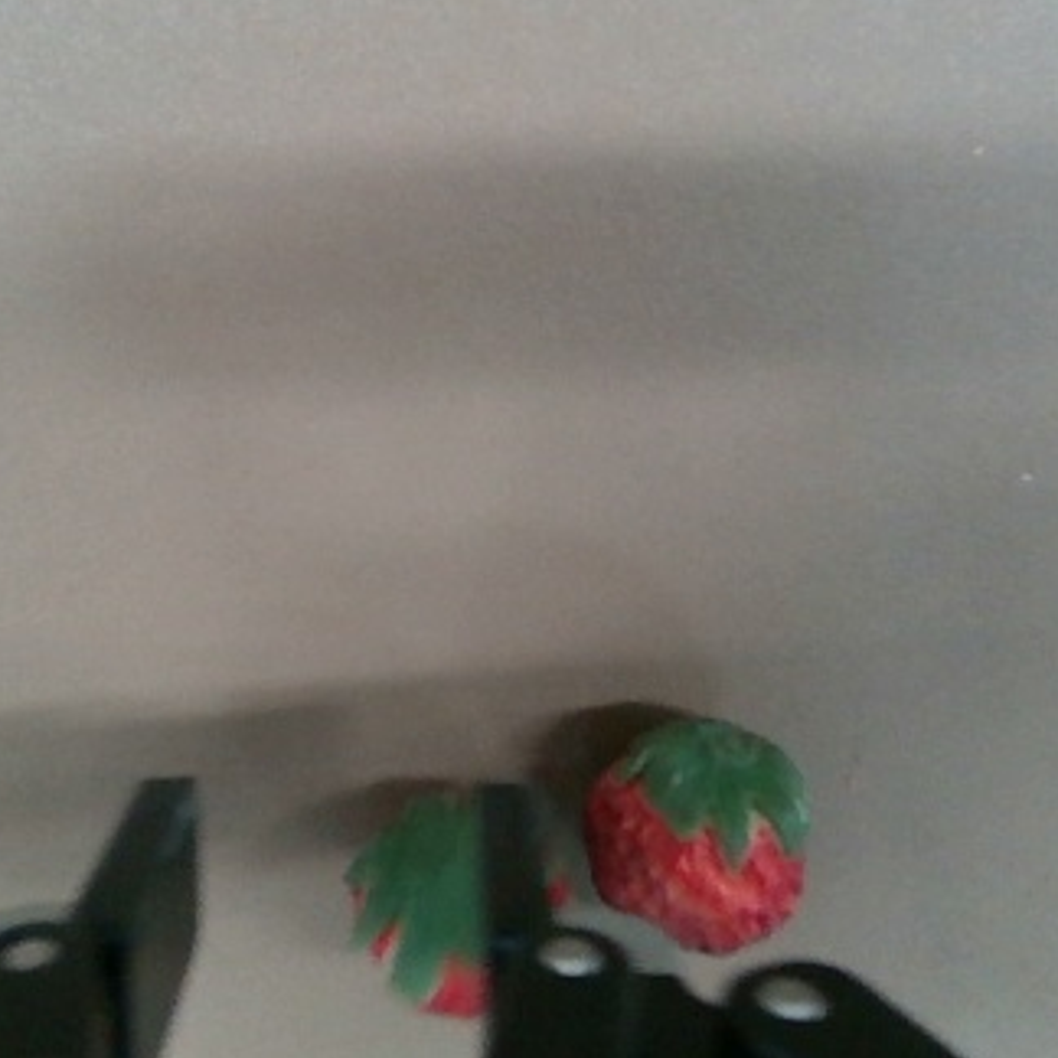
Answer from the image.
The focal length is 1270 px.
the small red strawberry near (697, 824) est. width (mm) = 30
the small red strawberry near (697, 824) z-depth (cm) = 17.2
